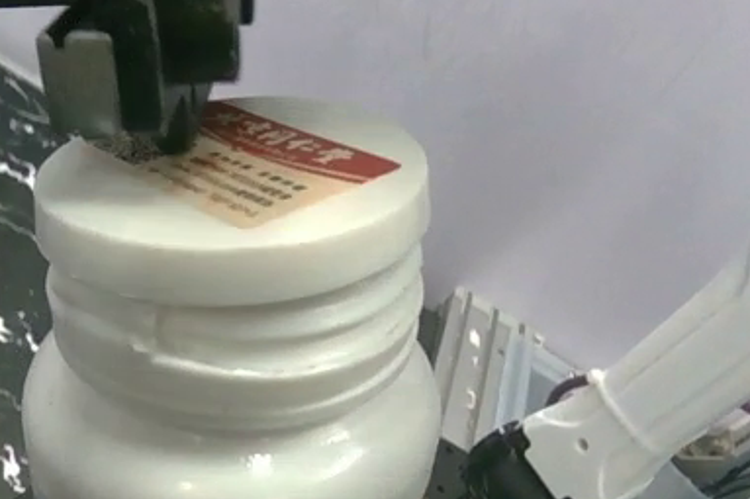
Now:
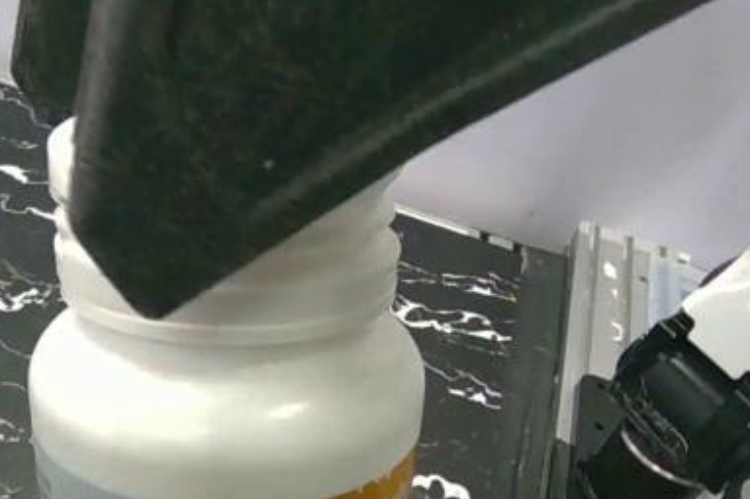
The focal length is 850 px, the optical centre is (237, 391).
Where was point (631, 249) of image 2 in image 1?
[496, 321]
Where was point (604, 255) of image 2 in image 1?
[471, 322]
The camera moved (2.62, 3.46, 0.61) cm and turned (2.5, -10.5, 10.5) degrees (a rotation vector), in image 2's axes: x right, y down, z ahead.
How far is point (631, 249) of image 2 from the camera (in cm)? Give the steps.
In image 1: (496, 321)
Lens distortion: small
With the camera's turn undone = (496, 321) rotated by (-2.5, 10.5, -10.5) degrees = (661, 290)
Shift in y = 290 - 249 = 41 px
Pixels from centre = 290 - 391 = -101 px
Depth = (focal length * move down - pixels from centre * move ahead) / shift = (850 * 3.46 - (-101) * 0.61) / 41 = (2941 - (-61.61)) / 41 = 3002.61 / 41 = 73.2 cm
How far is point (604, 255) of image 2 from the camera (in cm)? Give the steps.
In image 1: (471, 322)
Lens distortion: small
With the camera's turn undone = (471, 322) rotated by (-2.5, 10.5, -10.5) degrees = (633, 297)
Shift in y = 297 - 255 = 42 px
Pixels from centre = 297 - 391 = -94 px
Depth = (focal length * move down - pixels from centre * move ahead) / shift = (850 * 3.46 - (-94) * 0.61) / 42 = (2941 - (-57.34)) / 42 = 2998.34 / 42 = 71.4 cm
